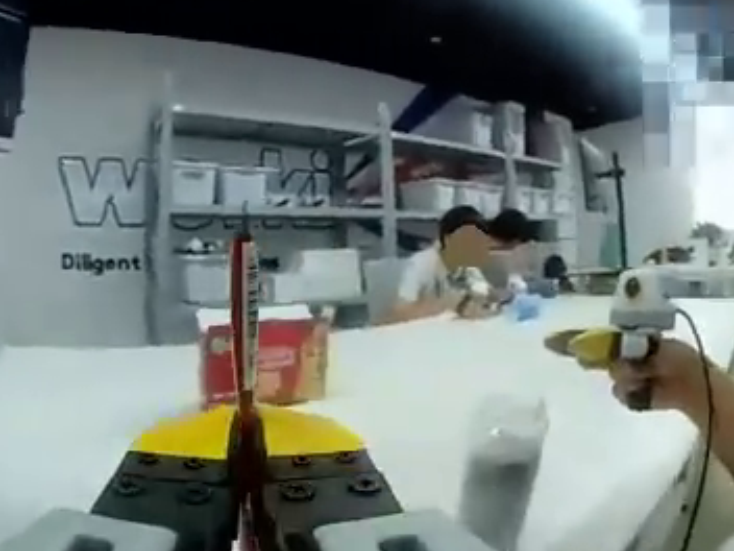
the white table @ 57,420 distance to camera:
0.58m
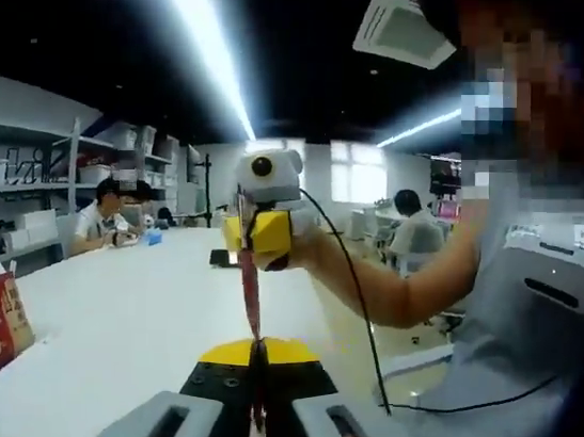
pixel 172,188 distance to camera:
4.29m
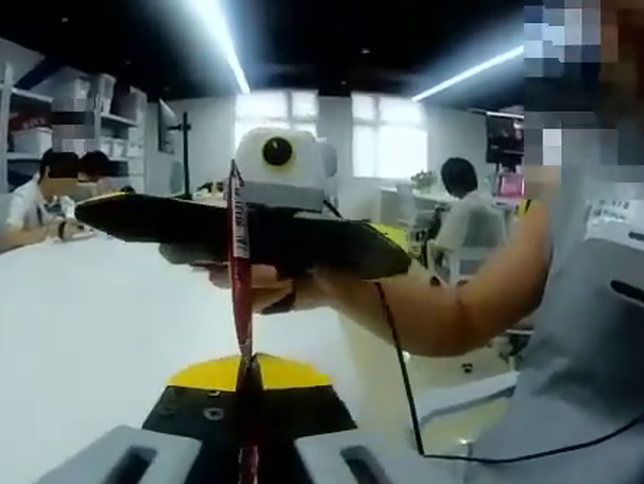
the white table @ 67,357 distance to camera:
0.33m
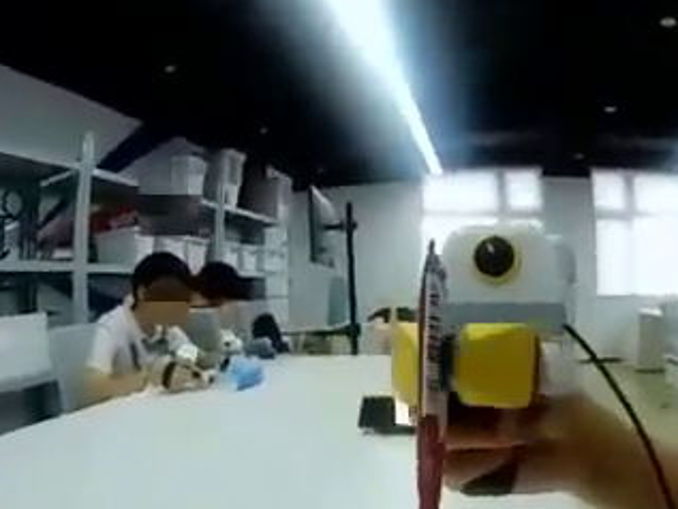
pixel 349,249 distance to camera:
2.33m
